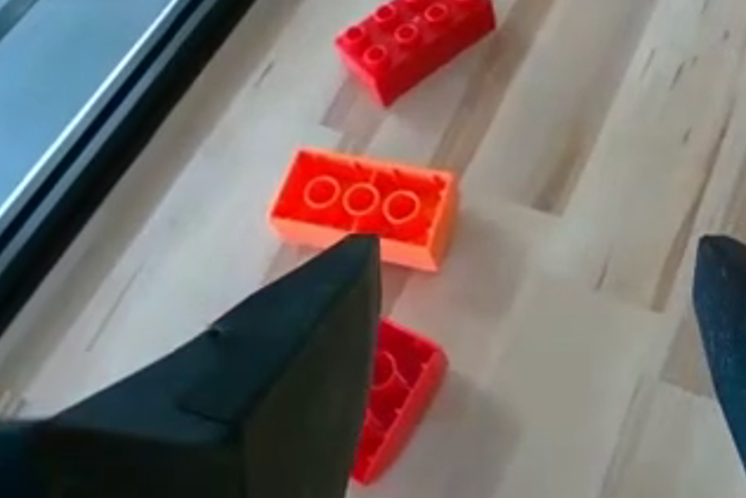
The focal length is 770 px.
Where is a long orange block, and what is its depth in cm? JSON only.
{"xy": [348, 194], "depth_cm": 28.4}
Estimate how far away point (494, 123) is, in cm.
31.9
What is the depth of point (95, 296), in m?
0.30
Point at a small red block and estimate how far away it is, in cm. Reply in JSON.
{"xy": [437, 17], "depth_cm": 32.5}
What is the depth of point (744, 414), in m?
0.09
